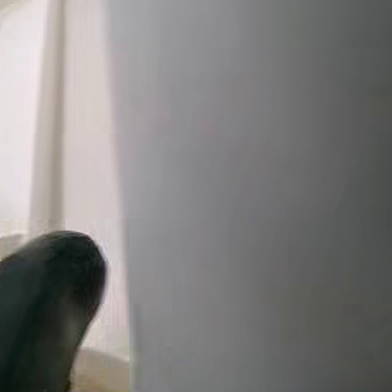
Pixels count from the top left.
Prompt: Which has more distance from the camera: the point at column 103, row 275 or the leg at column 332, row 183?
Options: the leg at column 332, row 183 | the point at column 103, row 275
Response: the point at column 103, row 275

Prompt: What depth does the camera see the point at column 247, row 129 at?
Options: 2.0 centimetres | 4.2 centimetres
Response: 4.2 centimetres

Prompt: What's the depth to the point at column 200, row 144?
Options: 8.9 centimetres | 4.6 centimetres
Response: 4.6 centimetres

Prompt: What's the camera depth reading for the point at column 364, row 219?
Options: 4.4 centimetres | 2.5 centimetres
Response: 4.4 centimetres

